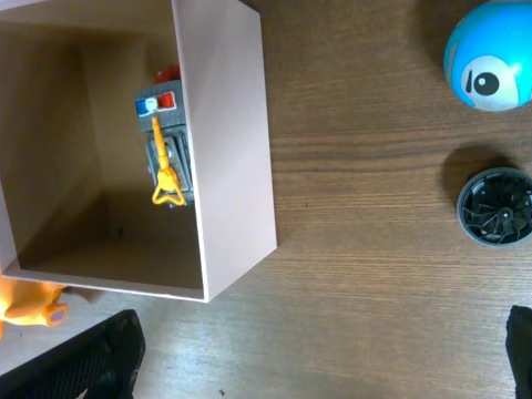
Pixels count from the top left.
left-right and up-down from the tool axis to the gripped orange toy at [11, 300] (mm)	left 293, down 161
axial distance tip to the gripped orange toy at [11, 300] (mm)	196
